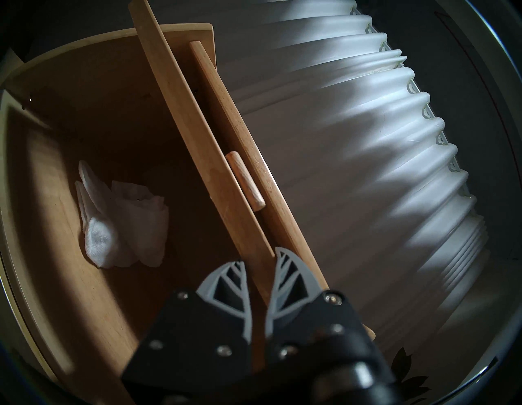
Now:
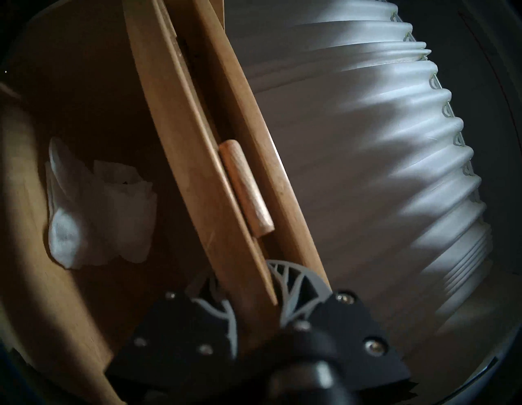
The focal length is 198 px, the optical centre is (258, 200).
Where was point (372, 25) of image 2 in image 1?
[348, 40]
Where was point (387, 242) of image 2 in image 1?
[382, 243]
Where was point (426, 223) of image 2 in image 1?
[417, 222]
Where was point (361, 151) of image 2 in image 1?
[347, 160]
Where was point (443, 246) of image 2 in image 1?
[437, 242]
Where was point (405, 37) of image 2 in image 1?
[381, 47]
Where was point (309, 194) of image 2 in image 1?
[301, 204]
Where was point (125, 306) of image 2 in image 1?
[146, 302]
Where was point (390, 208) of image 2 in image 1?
[380, 210]
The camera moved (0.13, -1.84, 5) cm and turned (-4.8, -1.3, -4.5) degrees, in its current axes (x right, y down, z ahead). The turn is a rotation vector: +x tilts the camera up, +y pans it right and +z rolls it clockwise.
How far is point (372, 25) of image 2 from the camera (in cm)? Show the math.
Same point in image 1: (348, 40)
Lens distortion: too large to triangulate
Depth by eye ≈ 106.8 cm
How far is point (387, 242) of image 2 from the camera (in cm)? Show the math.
Same point in image 1: (382, 243)
Lens distortion: too large to triangulate
Depth by eye ≈ 105.2 cm
